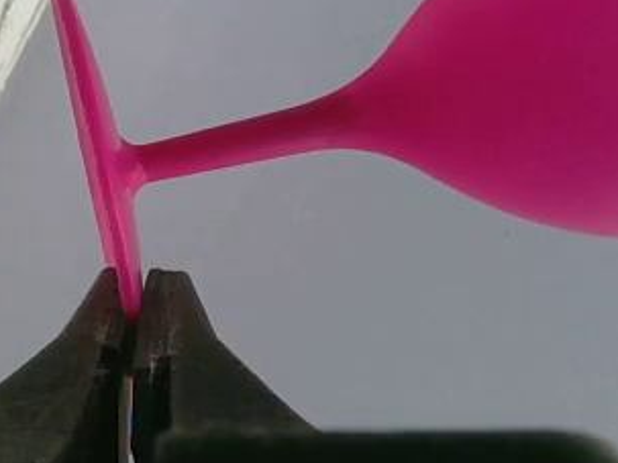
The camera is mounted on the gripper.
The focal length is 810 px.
Question: Which one is more in the foreground, pixel <107, 309> or pixel <398, 374>?
Answer: Pixel <107, 309>.

Question: Depth reading at pixel <533, 200> in mm?
Answer: 161mm.

Question: Is pixel <225, 52> more than 2000mm from where the picture was taken? (yes/no)
Answer: No.

Question: Which one's further back, pixel <568, 315> or pixel <453, 98>?
Answer: Pixel <568, 315>.

Question: distance from camera to pixel <204, 117> in mm?
Answer: 768mm.

Question: how far pixel <225, 52> from pixel <453, 98>
Measure in mm.
Answer: 650mm.

Question: I'd like to know the distance between pixel <107, 309> and pixel <204, 117>. Measure in mm.
Answer: 668mm.

Question: Find the distance between pixel <398, 374> and pixel <568, 315>. Measure in mm.
Answer: 173mm.

